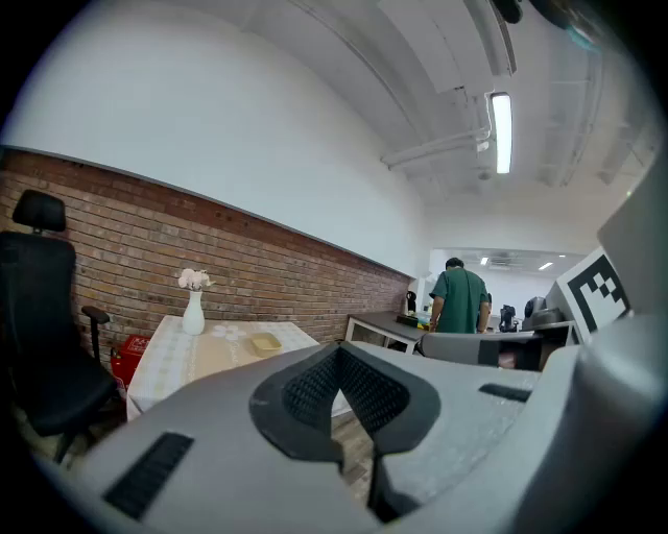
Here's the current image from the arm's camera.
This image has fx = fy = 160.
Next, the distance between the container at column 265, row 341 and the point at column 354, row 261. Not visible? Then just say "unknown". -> 1.3 m
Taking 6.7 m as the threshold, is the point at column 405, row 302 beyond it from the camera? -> no
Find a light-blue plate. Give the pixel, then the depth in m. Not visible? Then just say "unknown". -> unknown
